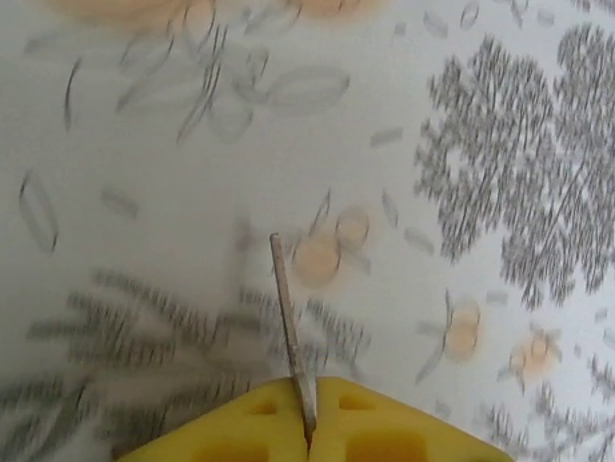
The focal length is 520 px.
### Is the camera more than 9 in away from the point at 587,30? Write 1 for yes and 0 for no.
0

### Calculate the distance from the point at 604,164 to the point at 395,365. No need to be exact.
4 in

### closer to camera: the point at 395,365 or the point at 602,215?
the point at 395,365

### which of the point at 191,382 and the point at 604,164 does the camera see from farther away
the point at 604,164

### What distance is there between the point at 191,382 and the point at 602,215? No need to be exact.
5 in

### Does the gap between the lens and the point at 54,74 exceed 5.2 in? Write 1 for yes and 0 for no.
0

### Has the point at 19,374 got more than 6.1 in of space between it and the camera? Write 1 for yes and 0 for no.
0

